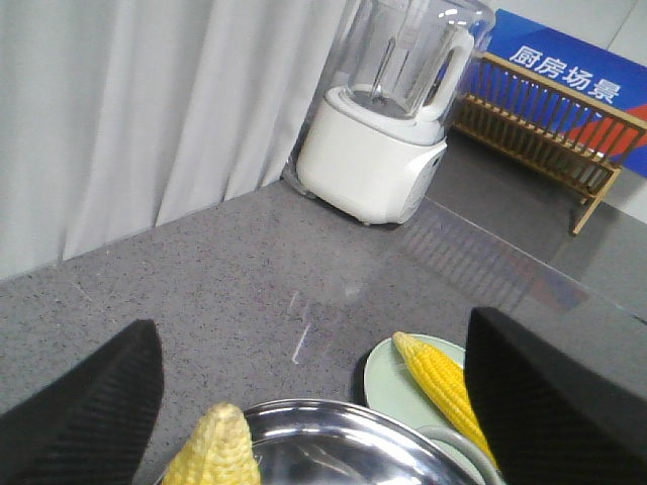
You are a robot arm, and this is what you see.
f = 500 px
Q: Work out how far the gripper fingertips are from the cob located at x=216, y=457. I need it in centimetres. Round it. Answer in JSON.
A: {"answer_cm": 10}
